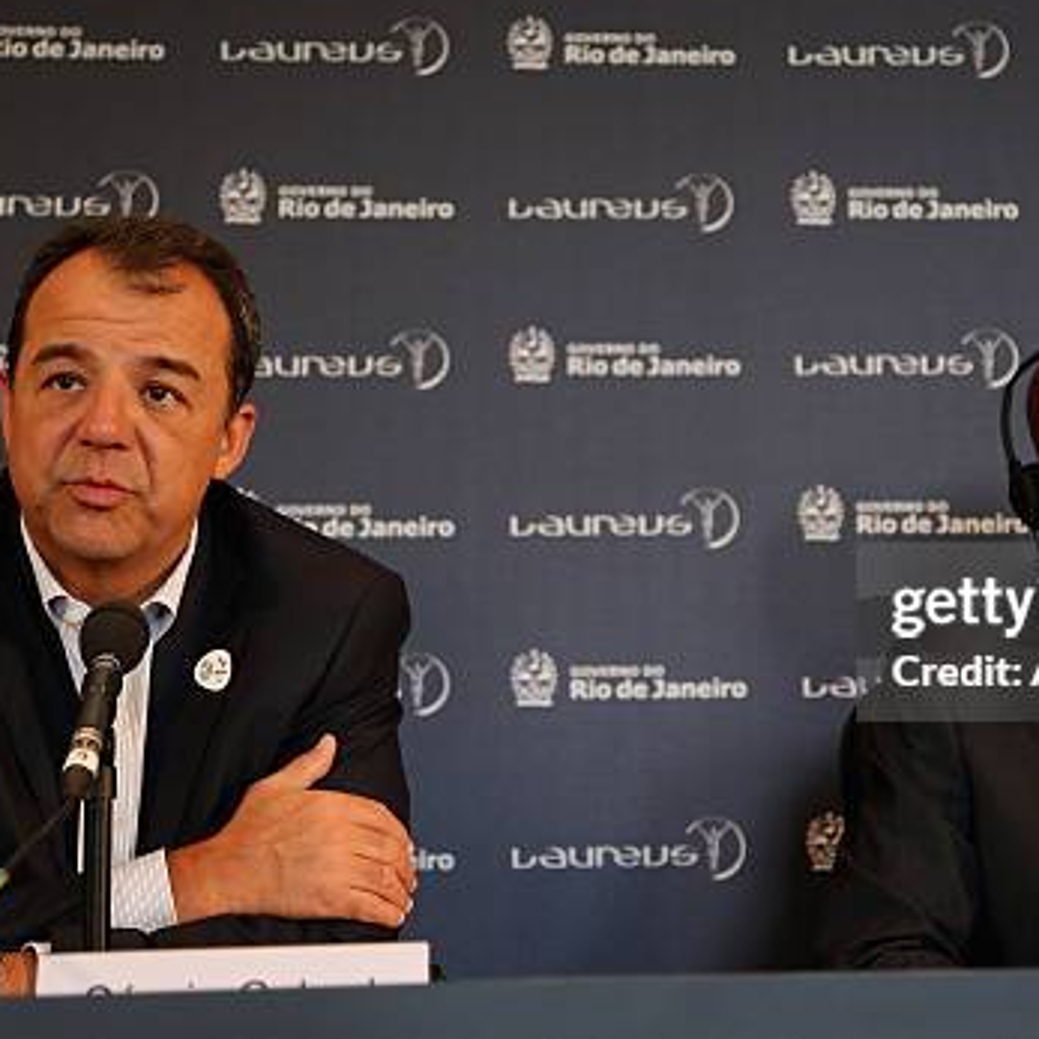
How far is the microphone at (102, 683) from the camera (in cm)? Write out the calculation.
Edge pixels: (106, 603), (85, 799)
Physical span parallel to the image plane: about 18.9 cm
Span in pixels = sqrt((106 - 85)^2 + (799 - 603)^2) = 197 px
Focal length: about 2060 px
Depth = focal length * physical span / span in pixels = 2060 * 18.9 / 197 = 197.6 cm
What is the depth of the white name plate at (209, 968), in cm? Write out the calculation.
Edge pixels: (35, 975), (433, 963)
Physical span parallel to the image plane: about 34.8 cm
Span in pixels = sqrt((433 - 35)^2 + (975 - 963)^2) = 398 px
Depth = focal length * physical span / span in pixels = 2060 * 34.8 / 398 = 180.1 cm
